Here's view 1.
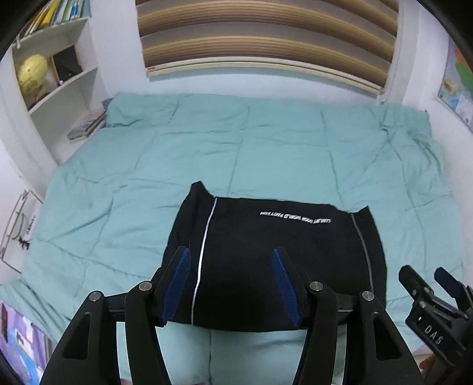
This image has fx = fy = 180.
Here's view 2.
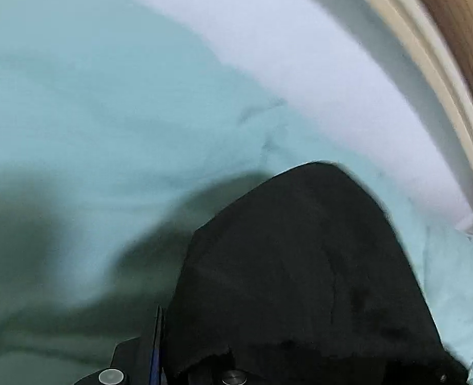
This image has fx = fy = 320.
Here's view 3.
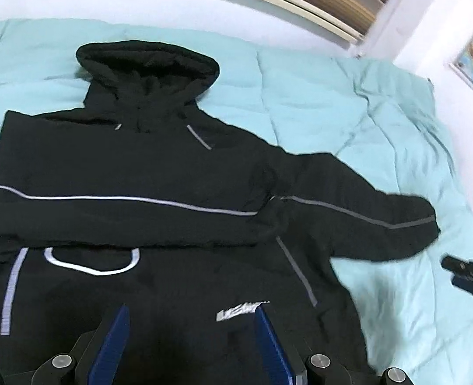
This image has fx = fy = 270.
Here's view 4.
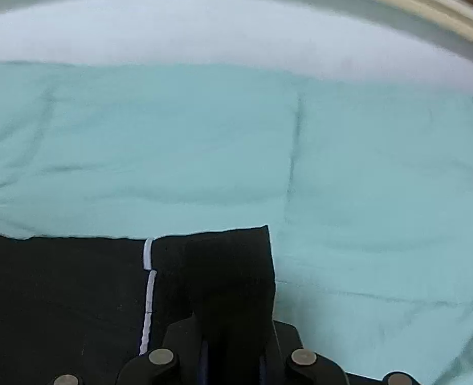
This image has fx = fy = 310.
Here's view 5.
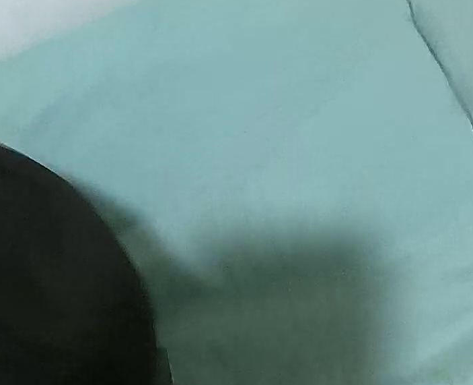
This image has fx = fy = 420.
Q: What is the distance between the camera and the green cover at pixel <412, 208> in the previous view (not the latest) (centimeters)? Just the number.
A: 28.9
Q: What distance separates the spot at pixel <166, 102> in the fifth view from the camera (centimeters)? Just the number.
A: 24.4
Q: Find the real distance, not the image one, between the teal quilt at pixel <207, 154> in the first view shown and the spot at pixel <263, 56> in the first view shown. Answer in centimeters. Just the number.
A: 54.1
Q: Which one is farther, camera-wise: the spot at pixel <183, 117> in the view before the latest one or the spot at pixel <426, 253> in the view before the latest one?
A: spot at pixel <183, 117> in the view before the latest one
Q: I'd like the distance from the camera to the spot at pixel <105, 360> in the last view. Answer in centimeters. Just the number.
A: 9.3
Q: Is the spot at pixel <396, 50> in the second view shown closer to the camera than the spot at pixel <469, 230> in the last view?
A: No
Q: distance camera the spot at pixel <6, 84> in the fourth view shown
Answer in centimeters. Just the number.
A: 38.1
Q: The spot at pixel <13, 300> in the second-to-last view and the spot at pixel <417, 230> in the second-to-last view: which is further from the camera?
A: spot at pixel <417, 230> in the second-to-last view
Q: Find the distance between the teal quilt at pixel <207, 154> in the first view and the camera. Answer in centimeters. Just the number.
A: 54.4
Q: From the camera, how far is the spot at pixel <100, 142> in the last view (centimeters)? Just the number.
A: 24.0
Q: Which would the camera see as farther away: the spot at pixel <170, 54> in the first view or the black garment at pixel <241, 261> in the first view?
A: spot at pixel <170, 54> in the first view
